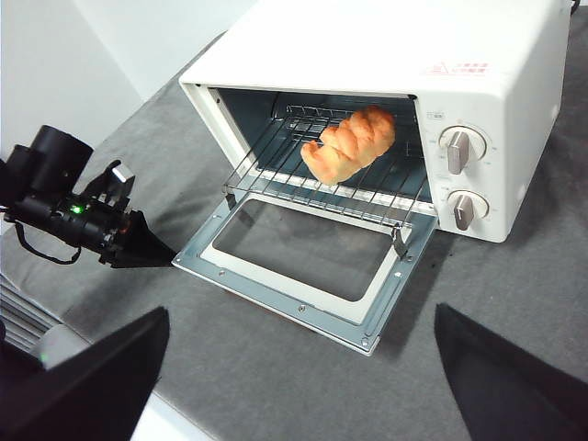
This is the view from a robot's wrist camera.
Along the tool's pointing axis, how far past the tip is the bread seen at (362, 138)? -> That'd be 33.7 cm.
Estimate the straight-line distance from the gripper tips to the rack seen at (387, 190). -> Roughly 40.1 cm.
How far left or right of the fingertips is the oven? -> About 2.7 cm right, I think.
